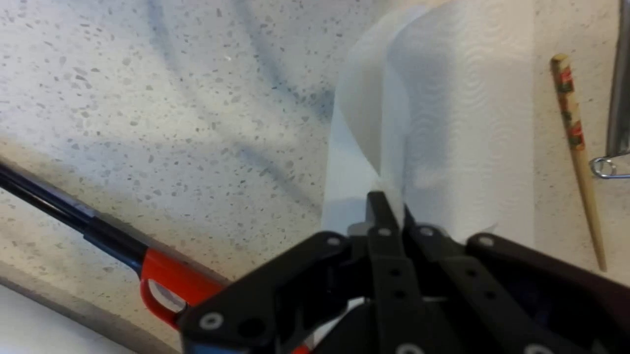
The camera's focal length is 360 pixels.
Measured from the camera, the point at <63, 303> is 243 millimeters away.
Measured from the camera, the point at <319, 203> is 252 millimeters away.
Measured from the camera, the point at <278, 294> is 94 millimeters away.
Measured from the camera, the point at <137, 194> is 224 millimeters away.
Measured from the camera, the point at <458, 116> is 184 millimeters away.
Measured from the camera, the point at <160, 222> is 234 millimeters away.
